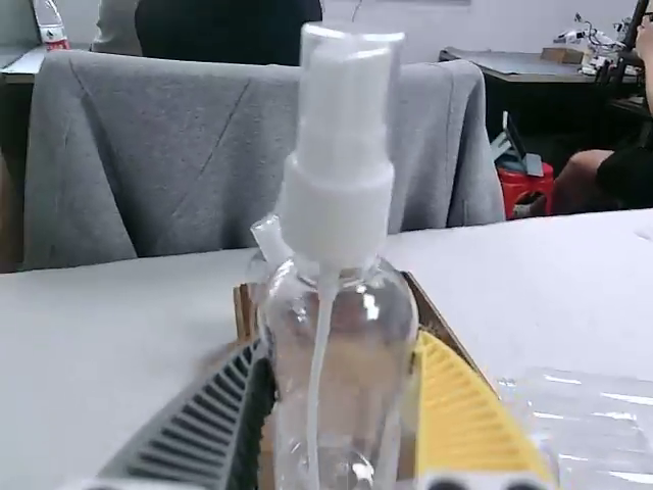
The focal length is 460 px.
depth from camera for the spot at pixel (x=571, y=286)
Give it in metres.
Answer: 0.484
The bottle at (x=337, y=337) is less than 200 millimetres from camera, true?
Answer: yes
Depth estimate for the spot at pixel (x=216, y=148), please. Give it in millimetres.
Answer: 462
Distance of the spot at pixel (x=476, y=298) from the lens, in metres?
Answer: 0.458
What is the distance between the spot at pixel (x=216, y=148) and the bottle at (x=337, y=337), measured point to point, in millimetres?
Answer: 395
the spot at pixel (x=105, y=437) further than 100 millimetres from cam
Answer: yes
